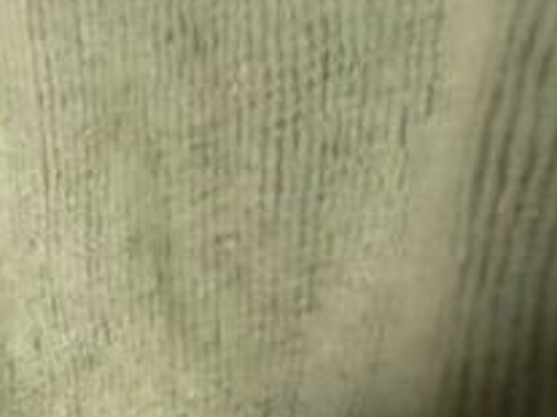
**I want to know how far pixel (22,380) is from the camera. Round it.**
14 centimeters

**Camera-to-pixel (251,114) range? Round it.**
10 centimeters

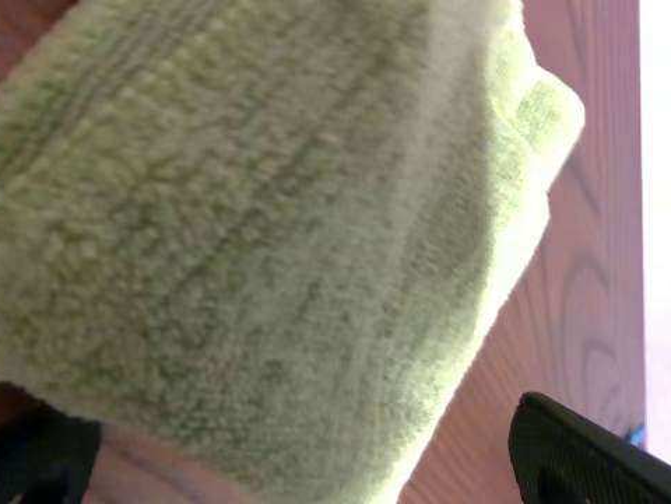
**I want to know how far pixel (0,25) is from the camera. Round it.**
7 centimeters

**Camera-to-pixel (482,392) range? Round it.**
23 centimeters

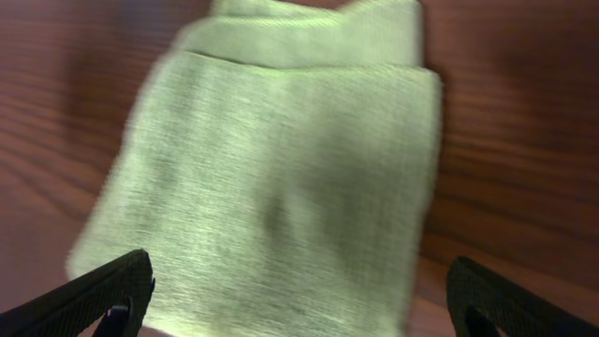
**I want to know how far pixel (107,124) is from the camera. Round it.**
20 centimeters

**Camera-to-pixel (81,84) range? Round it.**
22 centimeters

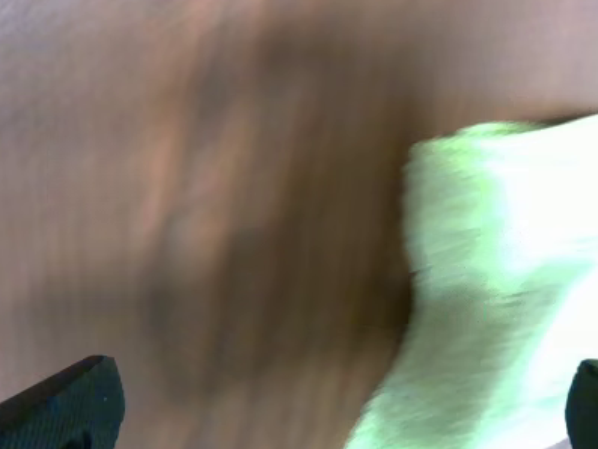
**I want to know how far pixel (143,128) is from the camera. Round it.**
11 centimeters

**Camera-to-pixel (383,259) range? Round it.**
16 centimeters

